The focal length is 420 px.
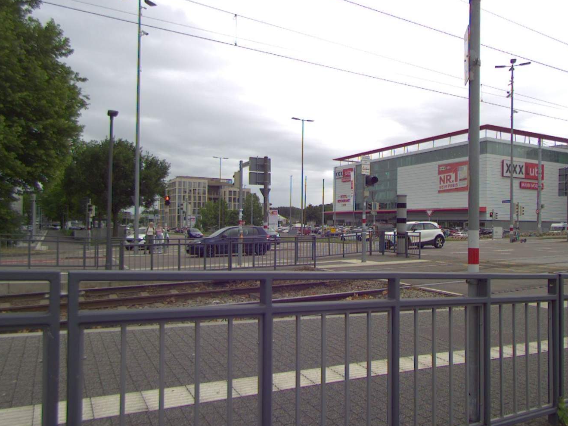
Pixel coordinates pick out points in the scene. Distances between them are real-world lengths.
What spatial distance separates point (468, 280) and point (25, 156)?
2851cm

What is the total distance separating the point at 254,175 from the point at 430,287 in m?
22.4

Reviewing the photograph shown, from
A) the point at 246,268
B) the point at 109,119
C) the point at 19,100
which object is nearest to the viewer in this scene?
the point at 246,268

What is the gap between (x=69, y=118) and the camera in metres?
28.0

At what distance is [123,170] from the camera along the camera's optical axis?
44.8 metres

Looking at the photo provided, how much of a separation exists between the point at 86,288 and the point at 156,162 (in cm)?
4074

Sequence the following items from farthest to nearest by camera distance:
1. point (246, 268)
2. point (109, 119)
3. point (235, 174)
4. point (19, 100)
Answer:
point (19, 100), point (235, 174), point (109, 119), point (246, 268)

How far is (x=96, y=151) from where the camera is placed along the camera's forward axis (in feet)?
150

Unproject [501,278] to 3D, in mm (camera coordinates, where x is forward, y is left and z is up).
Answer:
(10274, -5371, -1541)

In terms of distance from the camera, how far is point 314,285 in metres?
9.99

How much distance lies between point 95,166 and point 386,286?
43077mm

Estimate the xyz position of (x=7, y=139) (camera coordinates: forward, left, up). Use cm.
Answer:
(2515, 1599, 408)

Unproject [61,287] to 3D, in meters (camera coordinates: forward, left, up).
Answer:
(9.71, 4.99, -1.61)

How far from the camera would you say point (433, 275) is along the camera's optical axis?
10673mm

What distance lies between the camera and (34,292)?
8810 mm

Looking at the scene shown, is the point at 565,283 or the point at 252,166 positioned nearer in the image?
the point at 565,283

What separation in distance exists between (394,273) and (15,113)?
25842mm

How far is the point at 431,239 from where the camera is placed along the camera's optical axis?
84.9 ft

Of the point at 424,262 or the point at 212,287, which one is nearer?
the point at 212,287

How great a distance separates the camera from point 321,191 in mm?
72600

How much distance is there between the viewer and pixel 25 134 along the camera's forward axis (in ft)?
93.5

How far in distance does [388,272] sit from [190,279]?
16.8 ft

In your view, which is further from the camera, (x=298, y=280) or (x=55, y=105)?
(x=55, y=105)
